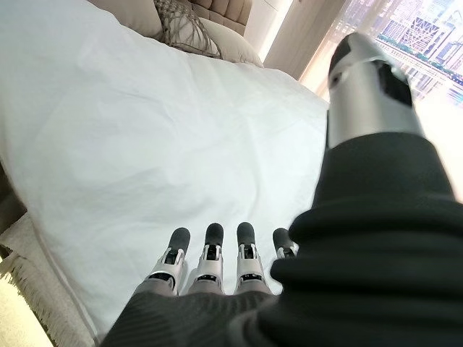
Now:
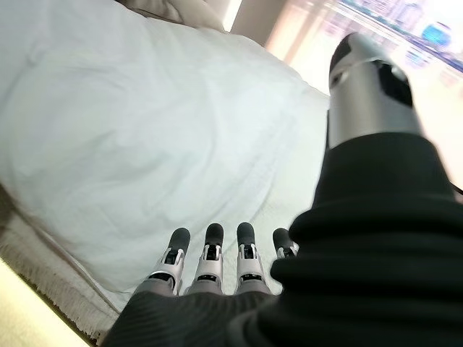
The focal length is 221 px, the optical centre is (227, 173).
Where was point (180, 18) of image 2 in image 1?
[219, 53]
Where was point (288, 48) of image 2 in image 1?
[320, 81]
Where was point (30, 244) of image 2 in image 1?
[52, 283]
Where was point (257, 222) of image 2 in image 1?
hidden
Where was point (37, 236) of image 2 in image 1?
[61, 275]
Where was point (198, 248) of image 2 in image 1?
hidden
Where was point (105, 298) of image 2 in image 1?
out of view
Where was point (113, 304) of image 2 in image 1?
out of view
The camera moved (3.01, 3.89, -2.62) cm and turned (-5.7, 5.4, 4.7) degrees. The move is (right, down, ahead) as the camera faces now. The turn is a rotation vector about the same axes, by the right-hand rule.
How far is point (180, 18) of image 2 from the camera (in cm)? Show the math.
In image 1: (219, 53)
Lens distortion: small
With the camera's turn undone = (219, 53) rotated by (5.7, -5.4, -4.7) degrees = (185, 23)
Disparity in x = 185 - 180 = 5 px, too small to triangulate
Depth ≈ 122.4 cm
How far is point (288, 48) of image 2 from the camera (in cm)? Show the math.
In image 1: (320, 81)
Lens distortion: small
With the camera's turn undone = (320, 81) rotated by (5.7, -5.4, -4.7) degrees = (291, 51)
Disparity in x = 291 - 288 = 3 px, too small to triangulate
Depth ≈ 262.4 cm
